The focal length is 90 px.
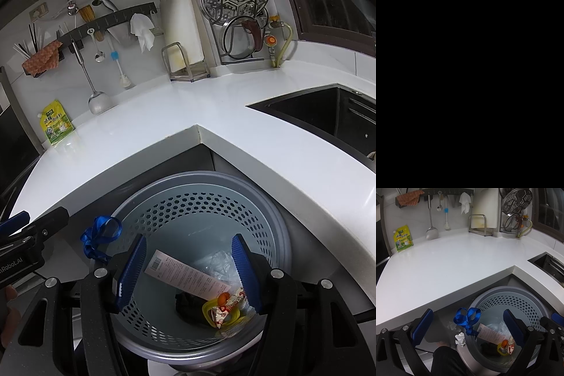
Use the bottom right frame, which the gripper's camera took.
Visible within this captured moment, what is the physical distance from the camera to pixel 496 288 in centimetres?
27.8

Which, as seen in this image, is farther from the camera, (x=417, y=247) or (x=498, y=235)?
(x=498, y=235)

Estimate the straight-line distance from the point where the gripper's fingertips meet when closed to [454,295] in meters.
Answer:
0.068

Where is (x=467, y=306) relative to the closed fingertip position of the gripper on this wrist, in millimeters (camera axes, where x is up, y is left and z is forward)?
(-32, 6, 125)

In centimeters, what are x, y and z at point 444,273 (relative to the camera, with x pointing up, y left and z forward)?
(2.2, 6.7, 23.1)

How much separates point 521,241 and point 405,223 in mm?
875

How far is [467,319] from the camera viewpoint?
188mm

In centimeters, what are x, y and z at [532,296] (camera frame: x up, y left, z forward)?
(-4.6, -21.5, 24.8)

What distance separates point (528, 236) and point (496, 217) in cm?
41.3

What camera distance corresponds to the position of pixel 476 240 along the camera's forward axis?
0.484 metres

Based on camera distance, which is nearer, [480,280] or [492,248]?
[480,280]

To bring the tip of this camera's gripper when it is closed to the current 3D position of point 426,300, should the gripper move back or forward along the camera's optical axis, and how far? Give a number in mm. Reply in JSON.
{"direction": "forward", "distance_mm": 33}

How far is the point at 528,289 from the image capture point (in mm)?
266

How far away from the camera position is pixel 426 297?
0.169 m

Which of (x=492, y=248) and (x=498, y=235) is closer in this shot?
(x=492, y=248)

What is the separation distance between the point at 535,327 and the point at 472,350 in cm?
24.6

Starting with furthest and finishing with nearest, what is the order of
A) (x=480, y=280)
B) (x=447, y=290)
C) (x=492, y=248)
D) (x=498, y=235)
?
(x=498, y=235) > (x=492, y=248) > (x=480, y=280) > (x=447, y=290)

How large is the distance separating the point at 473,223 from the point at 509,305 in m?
0.664

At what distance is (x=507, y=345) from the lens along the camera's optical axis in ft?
0.973

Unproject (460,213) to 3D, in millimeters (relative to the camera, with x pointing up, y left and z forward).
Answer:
(566, 78, 565)

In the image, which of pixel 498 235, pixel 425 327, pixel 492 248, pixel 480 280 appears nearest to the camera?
pixel 425 327

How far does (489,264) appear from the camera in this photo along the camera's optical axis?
0.267 metres

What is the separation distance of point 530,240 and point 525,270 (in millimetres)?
621

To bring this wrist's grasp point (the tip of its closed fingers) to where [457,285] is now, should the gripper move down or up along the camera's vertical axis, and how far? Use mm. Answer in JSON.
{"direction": "up", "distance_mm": 32}

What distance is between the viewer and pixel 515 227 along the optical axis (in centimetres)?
55.8

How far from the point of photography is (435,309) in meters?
0.180

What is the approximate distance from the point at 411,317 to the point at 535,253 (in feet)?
2.034
